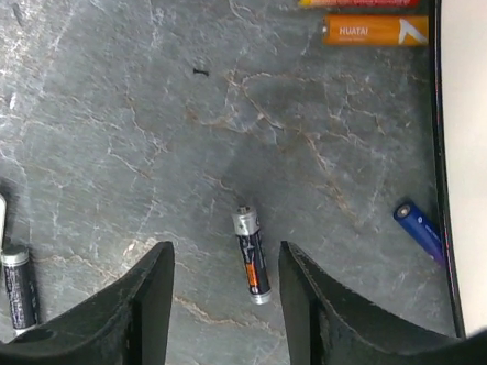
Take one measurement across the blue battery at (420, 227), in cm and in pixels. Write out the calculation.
Actual size: about 2.7 cm
Opposite edges: (399, 206), (442, 250)
Size in the image = sqrt((442 - 399)^2 + (250 - 206)^2) = 62 px
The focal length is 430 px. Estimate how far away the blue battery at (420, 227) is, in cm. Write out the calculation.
Depth = focal length * actual size / size in the image = 430 * 2.7 / 62 = 18.7 cm
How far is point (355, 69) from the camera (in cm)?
16.4
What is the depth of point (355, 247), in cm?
18.9
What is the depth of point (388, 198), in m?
0.18
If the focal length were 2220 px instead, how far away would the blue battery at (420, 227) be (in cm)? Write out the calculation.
Depth = focal length * actual size / size in the image = 2220 * 2.7 / 62 = 96.7 cm
